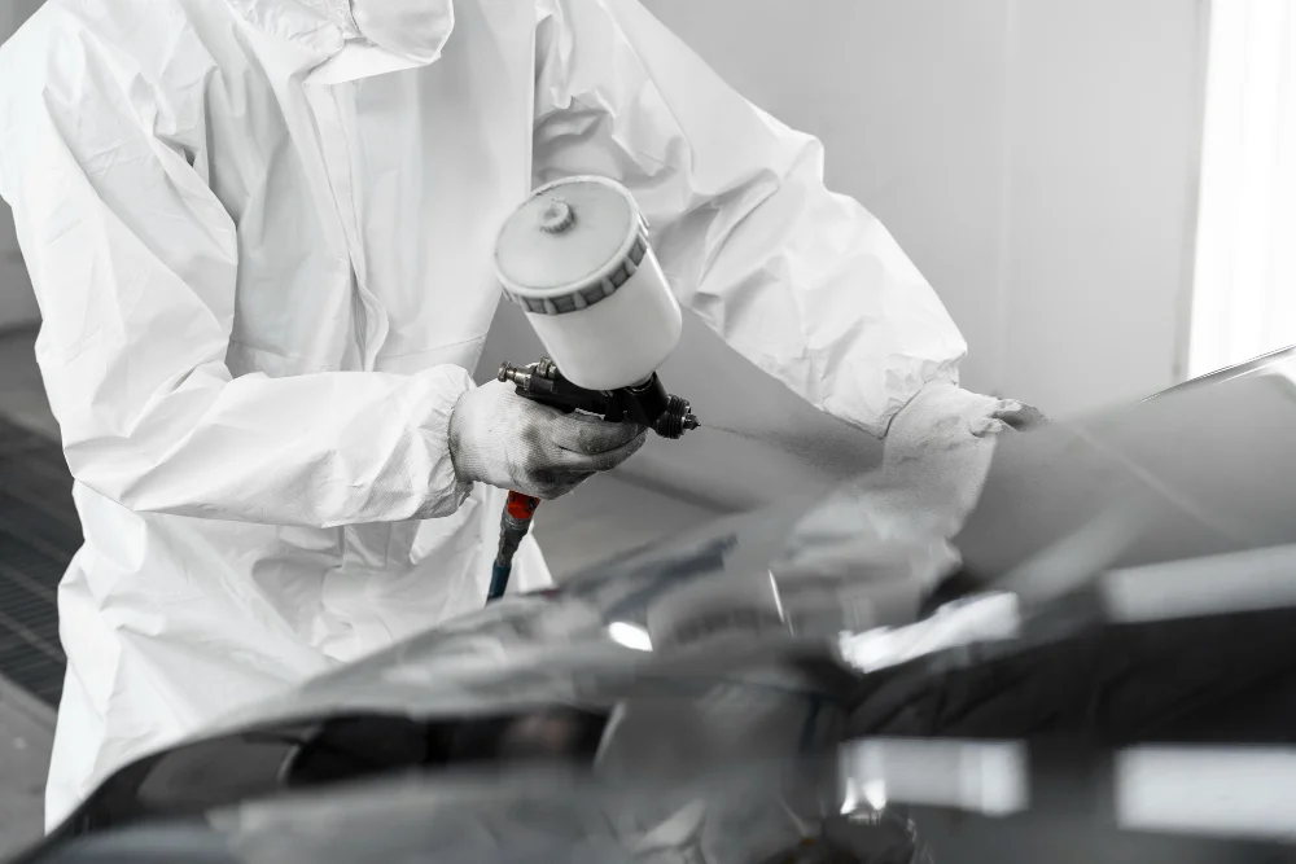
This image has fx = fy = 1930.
Check: the paint cup lid near [570, 245] nearer than 1.8 m to camera?
Options: No | Yes
-> Yes
What's the as-the-crow-flies distance from the gray work glove near [533, 443] to the spray paint gun near [587, 320]?
Options: 0.19 m | 1.75 m | 0.40 m | 0.84 m
-> 0.19 m
Can you tell how far the spray paint gun near [587, 320] is from the camera?
Options: 1.24 m | 2.21 m | 7.01 m | 3.93 m
-> 1.24 m
How far is pixel [495, 79] from the paint cup lid near [570, 245]?
Options: 0.48 m | 0.22 m | 0.10 m | 0.05 m
-> 0.48 m
From where this photo was taken, how far away is the gray work glove near [533, 443]?
Options: 1.41 m | 2.56 m
-> 1.41 m
Give me the depth of pixel [596, 235].
Options: 2.45 m | 1.22 m | 1.73 m
-> 1.22 m
quick check: pixel [567, 224] or pixel [495, 79] closer to cam?
Options: pixel [495, 79] | pixel [567, 224]
-> pixel [567, 224]
Q: distance between pixel [452, 172] and pixel [596, 235]?
Options: 0.84 m | 0.26 m | 1.50 m | 0.47 m
-> 0.47 m
